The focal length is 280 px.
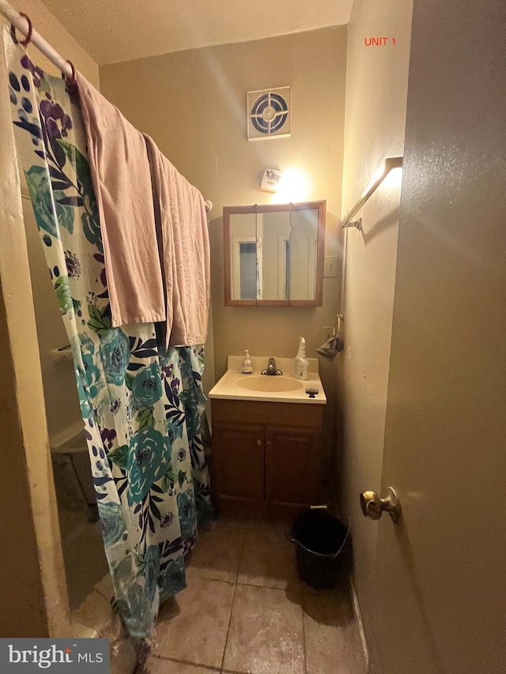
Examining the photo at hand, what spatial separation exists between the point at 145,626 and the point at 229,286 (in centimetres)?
164

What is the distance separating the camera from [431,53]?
0.45 m

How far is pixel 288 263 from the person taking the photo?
5.87ft

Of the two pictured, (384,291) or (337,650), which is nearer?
(384,291)

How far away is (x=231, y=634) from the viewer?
1.15 meters

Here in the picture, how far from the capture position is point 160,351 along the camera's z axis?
1.27 meters

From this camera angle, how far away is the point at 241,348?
76.7 inches

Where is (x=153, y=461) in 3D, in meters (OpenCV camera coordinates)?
(-0.42, 0.53, 1.21)

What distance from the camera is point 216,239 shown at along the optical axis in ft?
6.15

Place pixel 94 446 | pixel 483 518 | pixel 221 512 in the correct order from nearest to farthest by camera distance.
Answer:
pixel 483 518 < pixel 94 446 < pixel 221 512

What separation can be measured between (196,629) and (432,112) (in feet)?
5.88

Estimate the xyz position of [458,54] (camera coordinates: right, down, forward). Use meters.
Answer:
(0.27, -0.37, 0.37)

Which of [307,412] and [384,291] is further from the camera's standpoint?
[307,412]

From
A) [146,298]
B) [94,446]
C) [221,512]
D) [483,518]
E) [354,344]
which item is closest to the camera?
[483,518]

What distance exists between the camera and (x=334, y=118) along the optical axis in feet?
5.42

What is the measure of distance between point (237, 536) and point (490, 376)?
68.1 inches

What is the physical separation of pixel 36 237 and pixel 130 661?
1666 millimetres

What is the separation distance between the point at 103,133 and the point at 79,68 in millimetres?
1325

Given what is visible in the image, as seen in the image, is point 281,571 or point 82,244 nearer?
point 82,244

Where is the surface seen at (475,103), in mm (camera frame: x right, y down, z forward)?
(265, -277, 338)

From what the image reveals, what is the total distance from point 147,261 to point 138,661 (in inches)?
59.4

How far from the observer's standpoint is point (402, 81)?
2.56 feet

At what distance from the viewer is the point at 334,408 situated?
1.90 m
